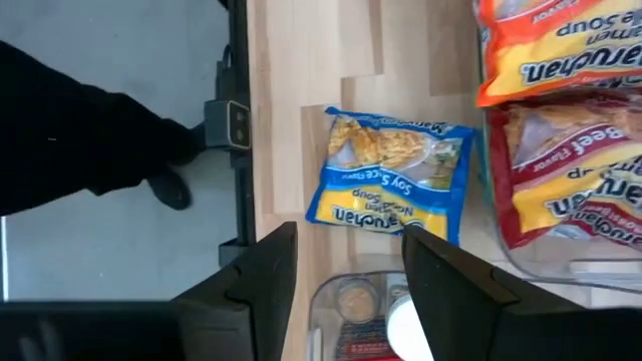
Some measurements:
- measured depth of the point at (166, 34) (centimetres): 129.8
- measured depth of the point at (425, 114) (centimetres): 31.8
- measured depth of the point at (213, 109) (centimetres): 30.0
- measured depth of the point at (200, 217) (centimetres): 124.2
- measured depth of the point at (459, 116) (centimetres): 31.3
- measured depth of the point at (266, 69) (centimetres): 34.6
